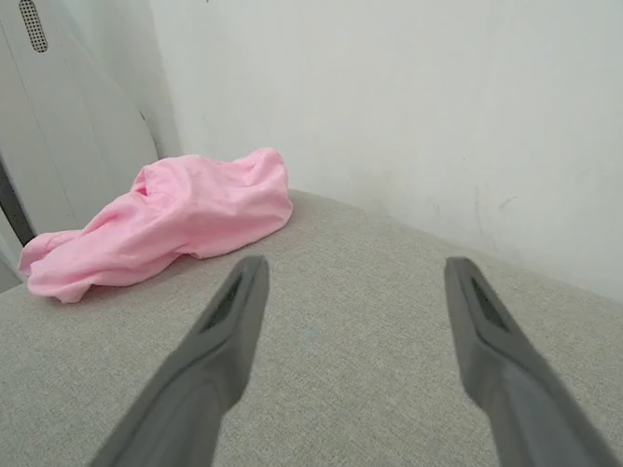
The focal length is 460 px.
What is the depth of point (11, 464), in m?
0.25
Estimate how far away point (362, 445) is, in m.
0.25
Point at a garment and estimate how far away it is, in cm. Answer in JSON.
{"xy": [167, 217], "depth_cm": 39.4}
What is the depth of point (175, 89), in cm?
96.5
